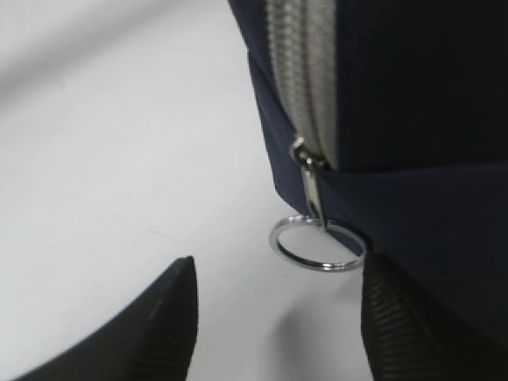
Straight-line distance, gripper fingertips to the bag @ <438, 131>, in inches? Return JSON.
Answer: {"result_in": 2.5}
